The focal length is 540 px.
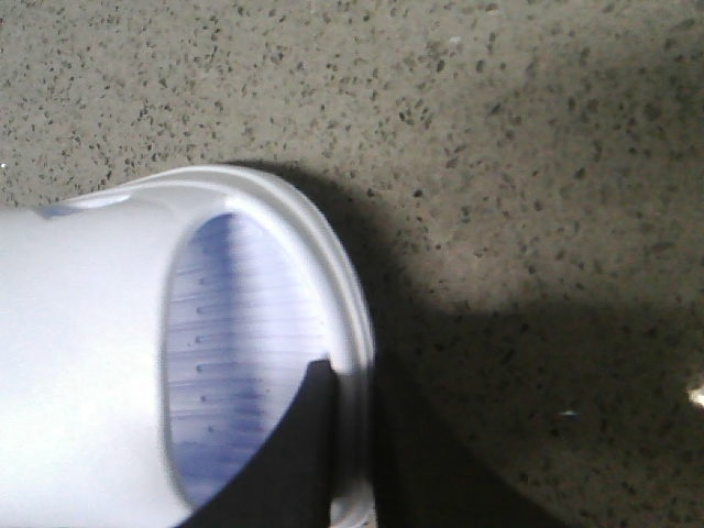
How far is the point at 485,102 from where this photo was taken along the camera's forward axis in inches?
5.43

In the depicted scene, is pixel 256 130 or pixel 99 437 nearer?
pixel 99 437

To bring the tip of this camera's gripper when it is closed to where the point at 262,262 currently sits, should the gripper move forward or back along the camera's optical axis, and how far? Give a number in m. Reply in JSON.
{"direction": "forward", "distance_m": 0.022}

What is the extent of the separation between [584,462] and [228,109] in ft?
0.46

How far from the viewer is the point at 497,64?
0.450ft

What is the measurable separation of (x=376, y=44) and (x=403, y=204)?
4.6 centimetres

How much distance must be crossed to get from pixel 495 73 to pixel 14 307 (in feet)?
0.43

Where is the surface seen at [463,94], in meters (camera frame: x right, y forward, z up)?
(0.028, 0.141, 0.041)

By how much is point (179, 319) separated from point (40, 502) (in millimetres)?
52

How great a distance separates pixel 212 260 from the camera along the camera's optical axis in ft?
0.47

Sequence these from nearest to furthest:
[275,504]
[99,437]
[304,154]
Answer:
[275,504] < [99,437] < [304,154]

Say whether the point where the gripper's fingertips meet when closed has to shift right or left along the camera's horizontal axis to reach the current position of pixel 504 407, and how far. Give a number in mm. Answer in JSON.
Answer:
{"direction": "right", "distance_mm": 35}

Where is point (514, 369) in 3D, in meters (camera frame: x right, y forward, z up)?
(0.038, 0.131, -0.028)

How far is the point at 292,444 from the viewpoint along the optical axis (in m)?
0.08

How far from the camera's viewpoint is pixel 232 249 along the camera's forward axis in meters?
0.14

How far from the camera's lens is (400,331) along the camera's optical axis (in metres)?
0.14

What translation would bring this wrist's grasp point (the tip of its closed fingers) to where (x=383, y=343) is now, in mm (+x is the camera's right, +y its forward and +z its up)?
(7, 28, 7)

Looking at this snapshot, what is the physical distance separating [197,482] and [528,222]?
0.10 metres

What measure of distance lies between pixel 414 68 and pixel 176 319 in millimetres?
94

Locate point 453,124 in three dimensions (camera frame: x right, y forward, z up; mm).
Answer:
(25, 141, 33)

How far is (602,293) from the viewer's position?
0.405 feet

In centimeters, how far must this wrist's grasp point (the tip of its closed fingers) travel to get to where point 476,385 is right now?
3.4

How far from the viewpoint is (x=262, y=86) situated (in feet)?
0.55

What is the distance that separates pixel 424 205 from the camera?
14.3cm

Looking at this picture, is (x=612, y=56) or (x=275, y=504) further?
(x=612, y=56)

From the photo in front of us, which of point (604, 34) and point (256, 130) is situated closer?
point (604, 34)

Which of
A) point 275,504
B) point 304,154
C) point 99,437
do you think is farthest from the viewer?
point 304,154
